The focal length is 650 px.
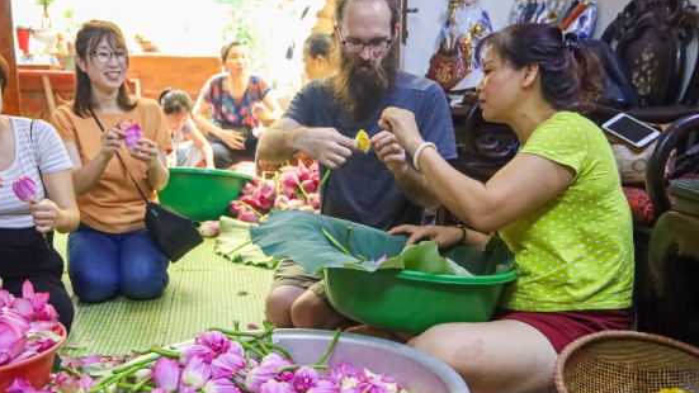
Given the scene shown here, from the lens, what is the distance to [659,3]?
308 centimetres

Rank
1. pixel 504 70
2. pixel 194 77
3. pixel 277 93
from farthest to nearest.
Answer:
pixel 194 77 → pixel 277 93 → pixel 504 70

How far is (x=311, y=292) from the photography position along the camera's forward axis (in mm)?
1750

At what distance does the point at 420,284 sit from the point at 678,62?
2122mm

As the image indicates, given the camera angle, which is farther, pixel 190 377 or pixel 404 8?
pixel 404 8

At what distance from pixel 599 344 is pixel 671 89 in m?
1.93

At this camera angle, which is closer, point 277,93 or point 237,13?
point 277,93

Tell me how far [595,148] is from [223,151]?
3175 mm

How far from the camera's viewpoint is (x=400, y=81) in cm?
204

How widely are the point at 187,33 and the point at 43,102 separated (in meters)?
1.79

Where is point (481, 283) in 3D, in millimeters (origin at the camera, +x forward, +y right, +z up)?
(1443, 287, -192)

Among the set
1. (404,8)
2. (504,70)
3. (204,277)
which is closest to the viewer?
(504,70)

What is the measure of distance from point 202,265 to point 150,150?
927 millimetres

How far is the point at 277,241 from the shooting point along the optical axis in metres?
1.47

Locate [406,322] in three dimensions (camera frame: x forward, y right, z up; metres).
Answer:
(1.49, 0.13, -0.29)

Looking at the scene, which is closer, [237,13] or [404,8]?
[404,8]

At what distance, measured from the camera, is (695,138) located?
2803 mm

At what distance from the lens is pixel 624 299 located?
62.4 inches

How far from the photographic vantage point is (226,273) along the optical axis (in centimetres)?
281

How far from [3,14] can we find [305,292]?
122 inches

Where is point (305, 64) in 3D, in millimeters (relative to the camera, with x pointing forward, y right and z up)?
(3786, -260, 759)

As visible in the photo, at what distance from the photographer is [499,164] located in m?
2.97

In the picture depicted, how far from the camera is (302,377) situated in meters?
1.16
